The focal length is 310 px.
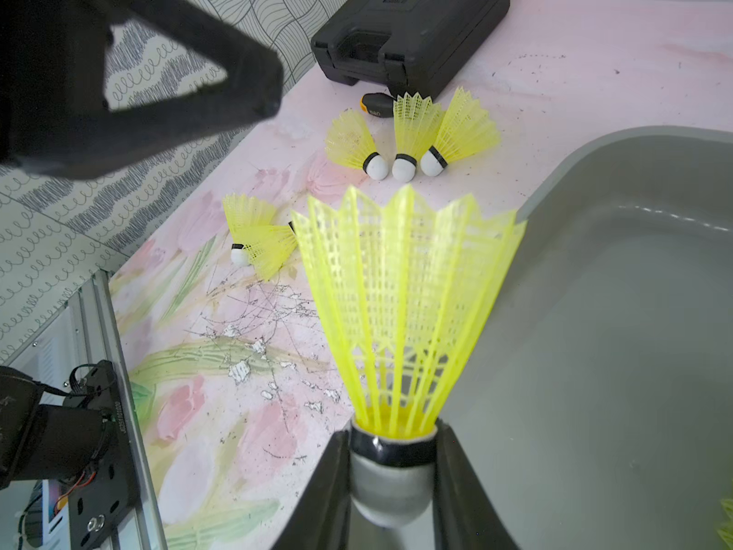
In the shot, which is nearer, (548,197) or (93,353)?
(548,197)

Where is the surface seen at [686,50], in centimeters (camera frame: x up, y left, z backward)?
(19.9, -30.5, -26.7)

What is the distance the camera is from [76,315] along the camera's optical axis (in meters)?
0.53

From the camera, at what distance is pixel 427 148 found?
0.32 m

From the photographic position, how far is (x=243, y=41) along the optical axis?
89 mm

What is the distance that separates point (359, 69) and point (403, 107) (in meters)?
0.15

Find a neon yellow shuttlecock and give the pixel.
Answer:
[403,294]

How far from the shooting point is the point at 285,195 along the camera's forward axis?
43.4 centimetres

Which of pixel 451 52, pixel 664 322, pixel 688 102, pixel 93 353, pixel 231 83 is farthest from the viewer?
pixel 93 353

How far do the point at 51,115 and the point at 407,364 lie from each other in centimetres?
12.1

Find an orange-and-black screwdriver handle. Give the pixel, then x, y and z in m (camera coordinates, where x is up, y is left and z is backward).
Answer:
(375, 102), at (0.212, -0.013, -0.401)

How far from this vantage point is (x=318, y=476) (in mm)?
75

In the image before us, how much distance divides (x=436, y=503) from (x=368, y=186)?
12.93 inches

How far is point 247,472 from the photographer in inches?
11.14

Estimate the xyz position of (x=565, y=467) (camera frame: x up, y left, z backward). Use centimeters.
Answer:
(-11.2, -12.5, -18.6)

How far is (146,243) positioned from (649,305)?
0.66 meters

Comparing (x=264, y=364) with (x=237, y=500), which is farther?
(x=264, y=364)

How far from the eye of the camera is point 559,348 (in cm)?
21.3

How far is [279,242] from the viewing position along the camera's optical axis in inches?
14.38
